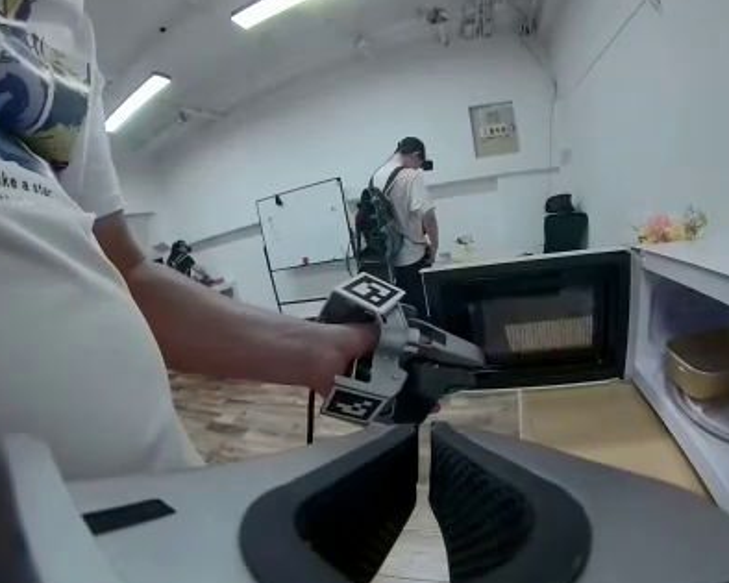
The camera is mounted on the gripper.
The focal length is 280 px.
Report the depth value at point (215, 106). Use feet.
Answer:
10 ft.
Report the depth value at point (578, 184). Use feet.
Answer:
6 ft.
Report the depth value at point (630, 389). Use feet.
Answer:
1 ft.
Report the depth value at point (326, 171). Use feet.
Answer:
10 ft.
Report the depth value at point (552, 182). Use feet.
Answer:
7 ft.
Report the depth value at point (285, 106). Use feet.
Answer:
10 ft.
